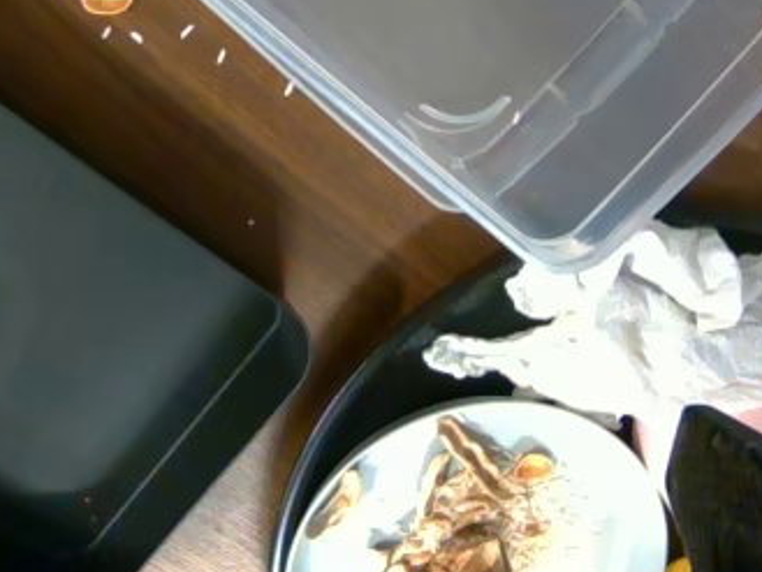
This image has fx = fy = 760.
Input: Quick check: if the gripper pushes 8 cm straight ahead, do the fingertips go beyond the plate at column 612, row 552?
Output: Nope
Input: which way would the plate at column 612, row 552 have to go, left or right, to be in the middle of the frame horizontally?
Output: Left
Input: Gripper needs to line up with the white tissue. Right or left?
Output: Right
Input: With this view, which vertical direction should the gripper go to line up with the plate at column 612, row 552?
Output: Down
Input: Moving the plate at column 612, row 552 toward the white tissue: up or down, as seen in the picture?
Output: Up
